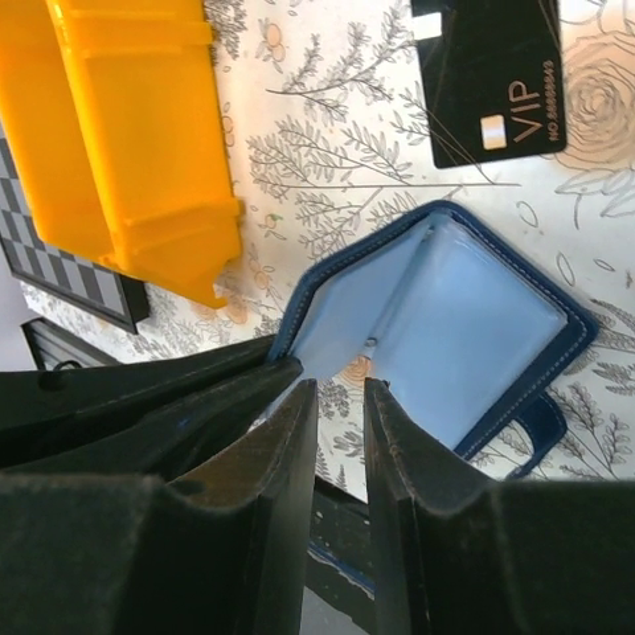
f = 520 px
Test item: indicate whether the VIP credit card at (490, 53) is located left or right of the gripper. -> Hmm, right.
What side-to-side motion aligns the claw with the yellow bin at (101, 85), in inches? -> Probably 4.2 in to the left.
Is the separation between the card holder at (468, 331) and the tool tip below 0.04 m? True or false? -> False.
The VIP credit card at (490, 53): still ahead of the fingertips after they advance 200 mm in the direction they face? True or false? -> False.
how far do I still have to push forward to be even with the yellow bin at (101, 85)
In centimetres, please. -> 14.6 cm or so.
